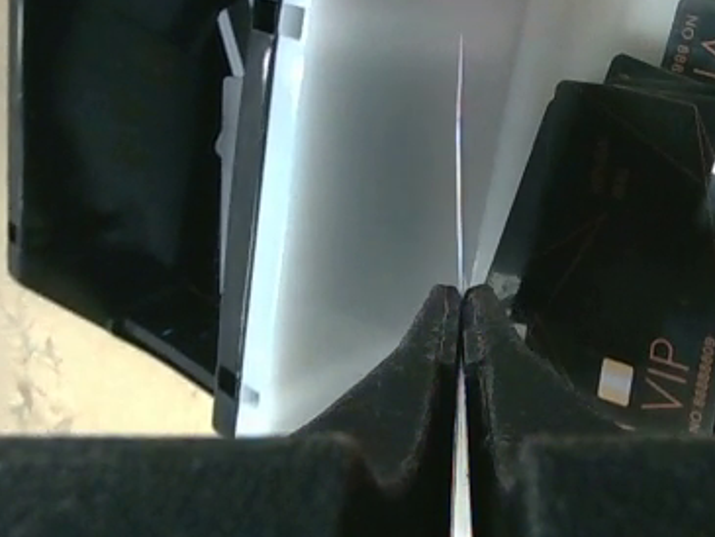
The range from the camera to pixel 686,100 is 17.1 cm.
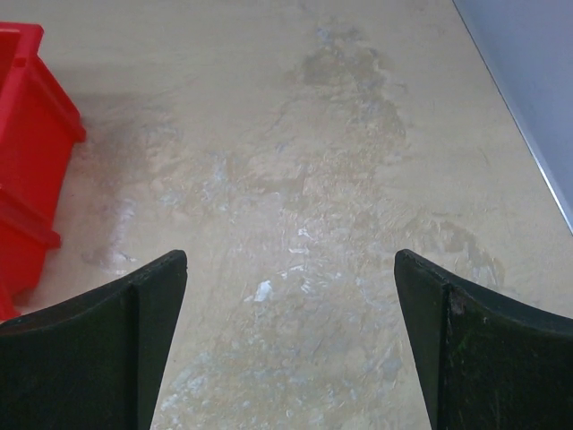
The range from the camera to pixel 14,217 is 19.4 cm.
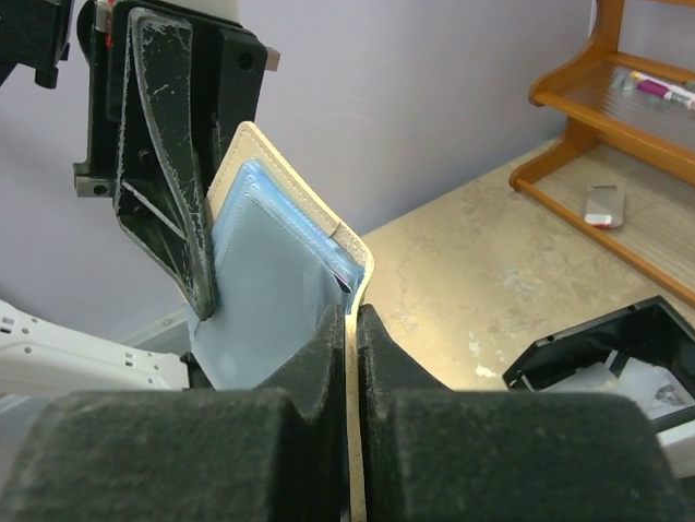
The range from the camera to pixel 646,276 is 53.7 cm.
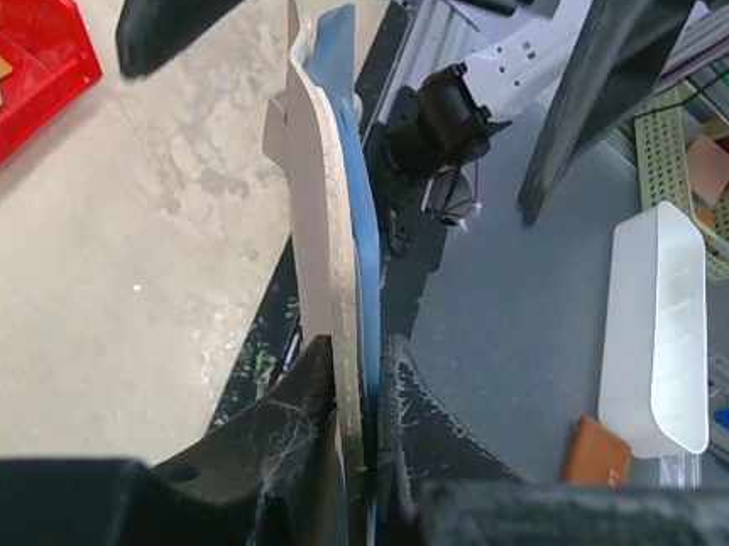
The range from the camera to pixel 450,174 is 75.2 cm.
